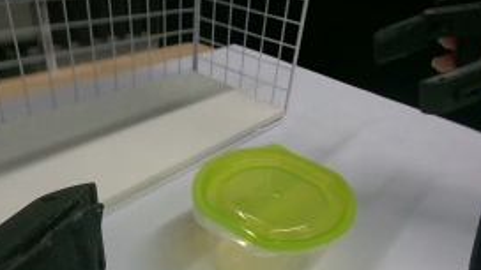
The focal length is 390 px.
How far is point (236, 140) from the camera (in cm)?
41.0
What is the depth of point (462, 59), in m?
0.29
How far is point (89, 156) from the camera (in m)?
0.34
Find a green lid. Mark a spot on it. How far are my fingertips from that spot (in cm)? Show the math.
Where the fingertips would meet: at (283, 212), depth ≈ 11.4 cm
Green lid: at (274, 200), depth ≈ 26.3 cm
Ahead = object depth - fingertip depth = 26.3 - 11.4 = 14.9 cm
Right of the fingertips ≈ 0.7 cm
Down from the fingertips ≈ 0.1 cm
Total distance = √(ahead² + right² + down²) = √(14.9² + 0.7² + 0.1²) = 14.9 cm
